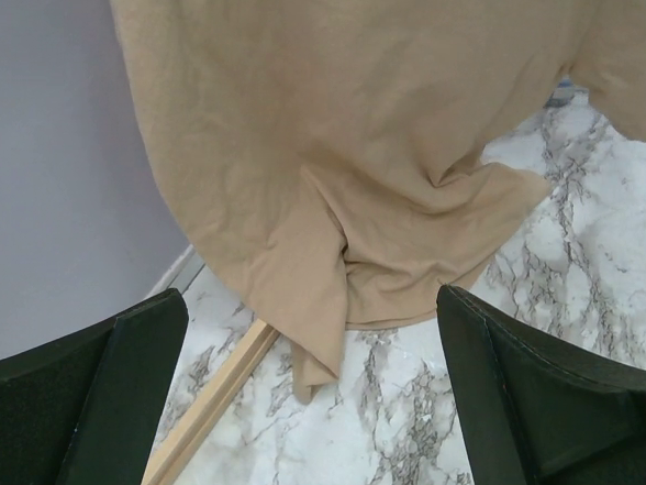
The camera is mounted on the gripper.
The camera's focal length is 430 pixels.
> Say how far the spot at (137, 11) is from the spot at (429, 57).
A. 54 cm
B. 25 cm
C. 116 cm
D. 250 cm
B.
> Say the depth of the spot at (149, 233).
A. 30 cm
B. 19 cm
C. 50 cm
C.
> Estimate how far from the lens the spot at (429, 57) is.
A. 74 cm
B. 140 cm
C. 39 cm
C.
